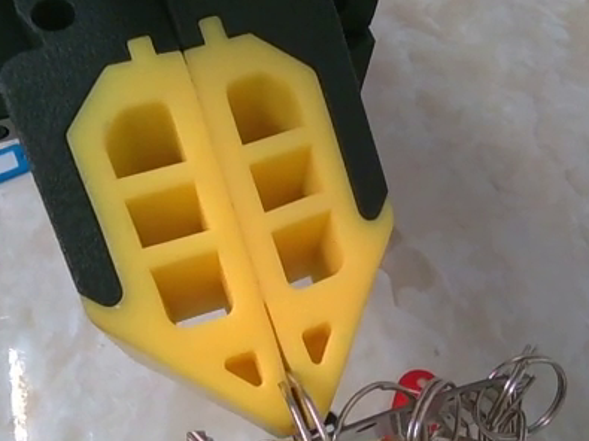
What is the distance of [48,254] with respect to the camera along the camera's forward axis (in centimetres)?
31.2

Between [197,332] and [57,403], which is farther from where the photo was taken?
[57,403]

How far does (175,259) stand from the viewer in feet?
0.294

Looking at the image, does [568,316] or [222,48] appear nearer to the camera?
[222,48]

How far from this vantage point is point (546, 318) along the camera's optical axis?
0.935ft

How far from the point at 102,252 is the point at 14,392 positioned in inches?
8.75

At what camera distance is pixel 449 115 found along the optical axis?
1.177 feet

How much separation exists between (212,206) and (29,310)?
239 millimetres

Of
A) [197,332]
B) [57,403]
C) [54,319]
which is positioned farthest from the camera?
[54,319]

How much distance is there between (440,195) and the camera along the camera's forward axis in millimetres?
327

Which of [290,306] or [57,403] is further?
[57,403]

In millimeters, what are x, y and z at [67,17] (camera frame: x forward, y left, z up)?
(96, 35, 32)

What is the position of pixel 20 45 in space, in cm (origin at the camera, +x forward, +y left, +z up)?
(10.7, 4.8, 3.0)

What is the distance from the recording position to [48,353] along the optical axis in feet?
0.926

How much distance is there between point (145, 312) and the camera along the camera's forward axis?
0.294 ft

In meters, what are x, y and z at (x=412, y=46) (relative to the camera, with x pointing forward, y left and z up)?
(0.392, -0.079, 0.115)

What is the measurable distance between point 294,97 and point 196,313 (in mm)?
44

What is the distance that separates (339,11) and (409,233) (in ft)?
0.628

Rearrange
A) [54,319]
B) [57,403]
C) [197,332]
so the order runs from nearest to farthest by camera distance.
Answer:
[197,332]
[57,403]
[54,319]

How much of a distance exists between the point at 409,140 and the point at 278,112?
259mm

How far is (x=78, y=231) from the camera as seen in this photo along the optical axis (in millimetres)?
88

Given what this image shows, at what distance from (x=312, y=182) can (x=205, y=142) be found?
19 mm

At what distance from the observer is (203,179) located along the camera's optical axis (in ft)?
0.299
